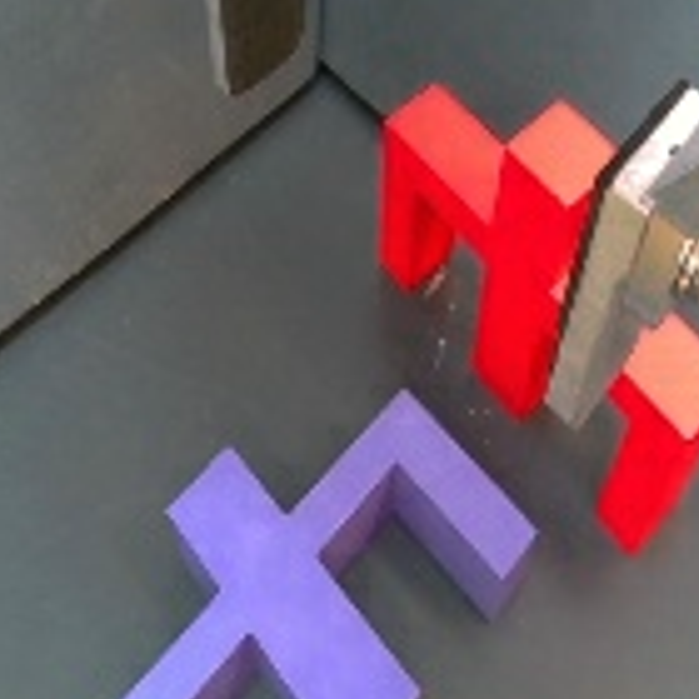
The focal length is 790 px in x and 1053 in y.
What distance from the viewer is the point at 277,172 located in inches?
16.24

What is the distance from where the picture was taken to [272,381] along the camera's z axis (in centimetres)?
35.2

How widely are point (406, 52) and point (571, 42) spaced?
0.089m

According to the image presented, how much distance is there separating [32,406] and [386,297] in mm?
165

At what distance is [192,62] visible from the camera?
0.398 m

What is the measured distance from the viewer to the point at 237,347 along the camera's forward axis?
361 mm

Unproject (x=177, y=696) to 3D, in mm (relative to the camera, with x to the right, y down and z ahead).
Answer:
(-57, 86, 259)

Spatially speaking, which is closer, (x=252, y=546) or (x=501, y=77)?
(x=252, y=546)

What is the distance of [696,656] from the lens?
0.965ft

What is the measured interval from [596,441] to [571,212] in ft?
0.333

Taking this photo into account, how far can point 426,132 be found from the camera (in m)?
0.329

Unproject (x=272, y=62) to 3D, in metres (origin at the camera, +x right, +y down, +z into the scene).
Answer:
(-0.019, -0.052, 0.187)

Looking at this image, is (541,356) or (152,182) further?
(152,182)

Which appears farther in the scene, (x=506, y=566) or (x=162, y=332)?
(x=162, y=332)

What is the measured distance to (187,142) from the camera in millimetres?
398

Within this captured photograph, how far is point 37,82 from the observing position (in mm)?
358

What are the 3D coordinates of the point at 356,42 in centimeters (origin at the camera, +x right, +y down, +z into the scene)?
(0.4, -12.8, 43.4)

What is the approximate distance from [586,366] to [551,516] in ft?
0.637

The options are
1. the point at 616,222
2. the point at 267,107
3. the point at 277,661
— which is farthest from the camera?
the point at 267,107

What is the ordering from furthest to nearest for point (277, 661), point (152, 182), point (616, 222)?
point (152, 182), point (277, 661), point (616, 222)

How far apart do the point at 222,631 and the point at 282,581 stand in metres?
0.024

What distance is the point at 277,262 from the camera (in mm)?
384

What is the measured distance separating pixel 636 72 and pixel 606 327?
25.2 cm
